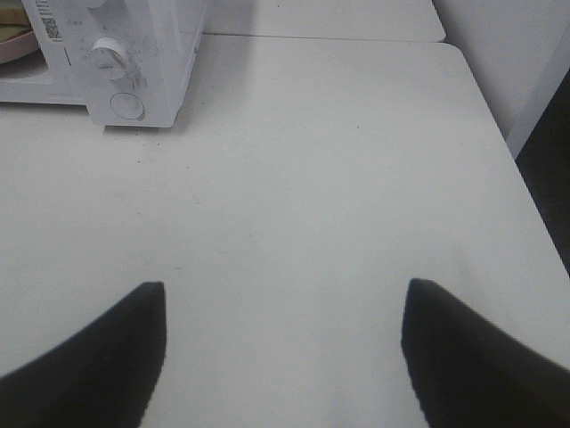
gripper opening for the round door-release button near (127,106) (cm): 3
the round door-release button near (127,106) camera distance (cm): 50
